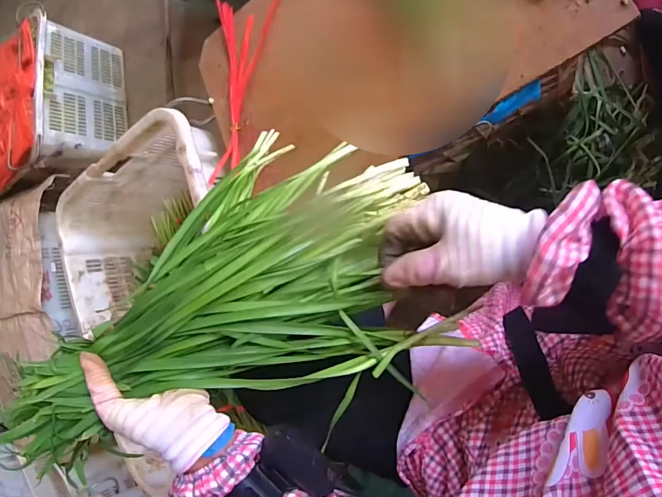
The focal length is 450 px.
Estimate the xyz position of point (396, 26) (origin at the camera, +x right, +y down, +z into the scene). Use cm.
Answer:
(9.0, -30.0, 55.3)

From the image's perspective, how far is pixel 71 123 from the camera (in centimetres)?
112.9

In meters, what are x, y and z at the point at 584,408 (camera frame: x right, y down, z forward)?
(0.188, 0.127, 0.285)

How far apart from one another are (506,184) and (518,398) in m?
0.44

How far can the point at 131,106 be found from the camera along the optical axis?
140.0 centimetres

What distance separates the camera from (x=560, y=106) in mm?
697

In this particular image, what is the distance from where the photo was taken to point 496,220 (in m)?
0.30

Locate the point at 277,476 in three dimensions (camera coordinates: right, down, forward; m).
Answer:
(-0.042, 0.185, 0.329)

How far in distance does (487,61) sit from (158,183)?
0.77 metres

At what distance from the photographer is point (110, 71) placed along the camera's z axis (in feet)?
4.28

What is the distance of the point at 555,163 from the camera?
0.70 metres

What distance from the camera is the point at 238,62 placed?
0.69 m

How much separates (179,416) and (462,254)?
24.3 centimetres

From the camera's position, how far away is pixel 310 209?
0.39 m

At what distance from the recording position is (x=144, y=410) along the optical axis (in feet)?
1.05

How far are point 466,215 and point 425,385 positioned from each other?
233mm
